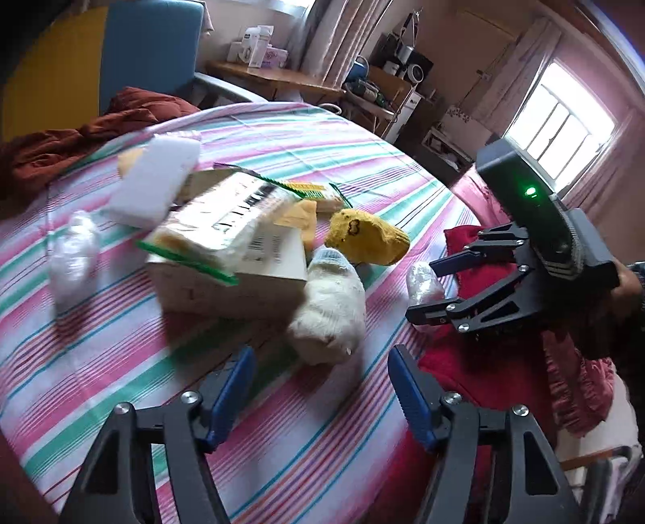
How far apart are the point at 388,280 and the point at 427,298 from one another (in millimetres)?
53

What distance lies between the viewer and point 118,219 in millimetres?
147

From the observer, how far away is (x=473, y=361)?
143 mm

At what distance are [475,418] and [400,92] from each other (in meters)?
2.242

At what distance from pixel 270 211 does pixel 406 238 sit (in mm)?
147

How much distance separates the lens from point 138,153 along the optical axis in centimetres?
18.8

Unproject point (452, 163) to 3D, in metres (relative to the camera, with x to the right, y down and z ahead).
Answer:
(1.321, -1.197, 2.033)

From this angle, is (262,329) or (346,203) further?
(346,203)

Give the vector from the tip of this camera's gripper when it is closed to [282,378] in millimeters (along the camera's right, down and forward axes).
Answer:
(-25, 29, 25)

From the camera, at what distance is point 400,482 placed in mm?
124

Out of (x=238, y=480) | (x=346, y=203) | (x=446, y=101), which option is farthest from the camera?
(x=446, y=101)

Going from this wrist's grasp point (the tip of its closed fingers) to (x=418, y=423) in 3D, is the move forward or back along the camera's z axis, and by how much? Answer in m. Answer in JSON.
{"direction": "back", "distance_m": 0.057}

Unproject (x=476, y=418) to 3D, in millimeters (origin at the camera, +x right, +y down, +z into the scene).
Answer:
(52, 45, 61)

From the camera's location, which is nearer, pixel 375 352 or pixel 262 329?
pixel 262 329

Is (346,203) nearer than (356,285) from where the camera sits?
No

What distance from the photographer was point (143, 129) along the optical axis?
0.839 ft

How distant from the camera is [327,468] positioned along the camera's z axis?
12.6 cm

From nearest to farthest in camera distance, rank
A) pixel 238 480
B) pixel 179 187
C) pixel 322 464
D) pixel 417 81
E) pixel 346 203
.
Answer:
1. pixel 238 480
2. pixel 322 464
3. pixel 179 187
4. pixel 346 203
5. pixel 417 81

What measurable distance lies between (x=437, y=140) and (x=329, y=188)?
8.231 feet

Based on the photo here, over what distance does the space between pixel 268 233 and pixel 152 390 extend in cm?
13.0

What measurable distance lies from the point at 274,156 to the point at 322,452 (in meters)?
0.367

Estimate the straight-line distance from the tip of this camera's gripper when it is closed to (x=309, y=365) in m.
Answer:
0.045

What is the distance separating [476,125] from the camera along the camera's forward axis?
1835 mm

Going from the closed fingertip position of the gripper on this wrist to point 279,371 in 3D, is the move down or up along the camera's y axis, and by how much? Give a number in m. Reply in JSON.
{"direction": "down", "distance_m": 0.025}

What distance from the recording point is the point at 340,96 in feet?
3.196

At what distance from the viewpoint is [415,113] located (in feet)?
6.884

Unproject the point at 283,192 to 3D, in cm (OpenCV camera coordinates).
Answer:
(-2.6, -6.3, 16.5)
